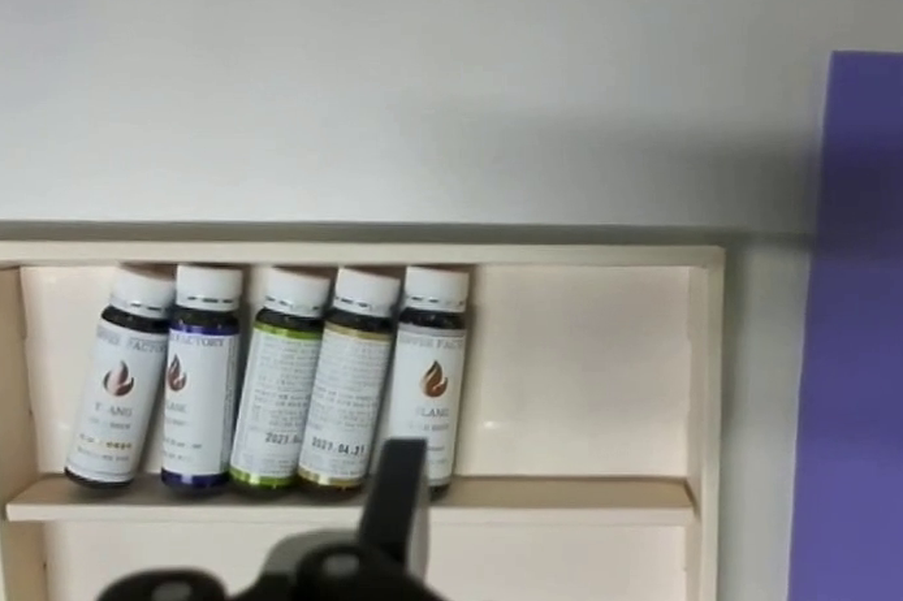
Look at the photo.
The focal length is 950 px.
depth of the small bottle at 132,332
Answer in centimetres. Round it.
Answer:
33 cm
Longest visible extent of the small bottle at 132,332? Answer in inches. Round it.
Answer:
3 in
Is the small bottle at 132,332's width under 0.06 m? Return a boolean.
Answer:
true
